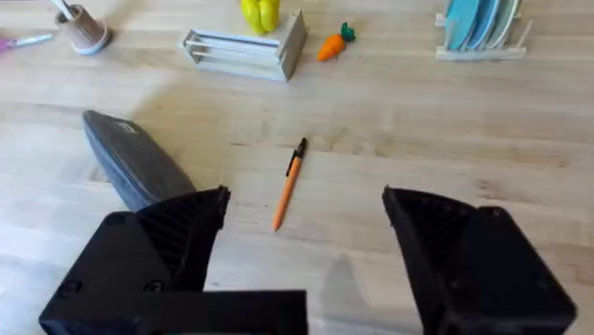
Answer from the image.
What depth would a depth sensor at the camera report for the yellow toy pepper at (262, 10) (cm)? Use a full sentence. The distance from the camera to the yellow toy pepper at (262, 10) comes out to 52.1cm.
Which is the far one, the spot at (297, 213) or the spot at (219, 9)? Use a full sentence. Between the spot at (297, 213) and the spot at (219, 9), the more distant from the lens is the spot at (219, 9).
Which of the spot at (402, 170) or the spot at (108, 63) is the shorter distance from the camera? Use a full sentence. Comparing how far the spot at (402, 170) and the spot at (108, 63) are from the camera, the nearer is the spot at (402, 170).
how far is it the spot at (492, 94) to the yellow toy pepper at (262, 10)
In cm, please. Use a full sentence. Taking depth into account, the spot at (492, 94) and the yellow toy pepper at (262, 10) are 36.5cm apart.
